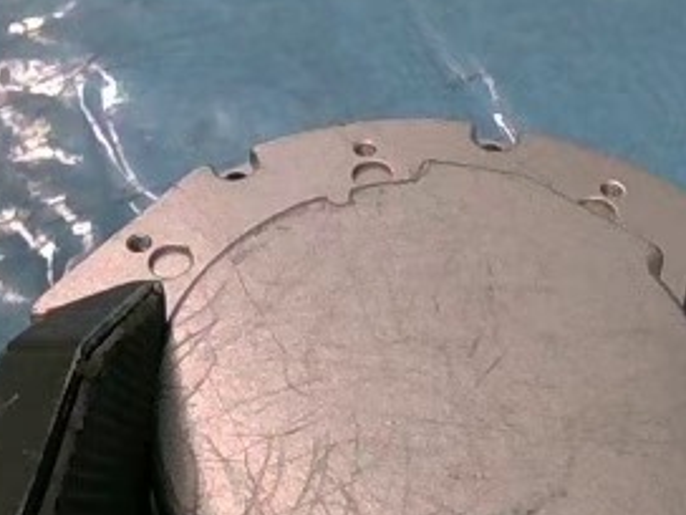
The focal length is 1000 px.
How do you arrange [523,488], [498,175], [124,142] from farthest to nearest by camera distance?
[124,142]
[498,175]
[523,488]

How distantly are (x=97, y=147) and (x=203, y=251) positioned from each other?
8.3cm

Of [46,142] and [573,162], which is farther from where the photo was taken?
[46,142]

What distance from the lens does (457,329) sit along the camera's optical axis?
0.098 meters

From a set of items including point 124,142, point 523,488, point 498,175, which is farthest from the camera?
point 124,142

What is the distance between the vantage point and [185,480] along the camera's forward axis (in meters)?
0.088

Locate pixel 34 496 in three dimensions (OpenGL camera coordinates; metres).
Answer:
(-0.021, -0.016, -0.067)

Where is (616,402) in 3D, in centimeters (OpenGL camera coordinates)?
(2.5, -1.3, -9.3)

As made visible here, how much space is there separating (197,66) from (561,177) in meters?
0.102

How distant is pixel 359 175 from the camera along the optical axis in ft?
0.395

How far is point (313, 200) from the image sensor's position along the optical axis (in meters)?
0.113

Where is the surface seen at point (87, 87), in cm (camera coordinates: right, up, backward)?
(-5.1, 3.4, -19.9)

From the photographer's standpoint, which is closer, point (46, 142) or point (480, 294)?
point (480, 294)

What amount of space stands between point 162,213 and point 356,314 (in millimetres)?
30

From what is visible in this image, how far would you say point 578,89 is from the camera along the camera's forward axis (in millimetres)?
187

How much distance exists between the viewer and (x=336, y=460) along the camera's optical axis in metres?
0.089

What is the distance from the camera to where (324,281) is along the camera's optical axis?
10.3cm

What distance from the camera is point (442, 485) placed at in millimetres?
87

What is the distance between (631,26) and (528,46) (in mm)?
21

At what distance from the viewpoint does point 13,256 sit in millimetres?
170

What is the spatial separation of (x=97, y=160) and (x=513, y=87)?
0.260 feet

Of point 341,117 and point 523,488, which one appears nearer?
point 523,488
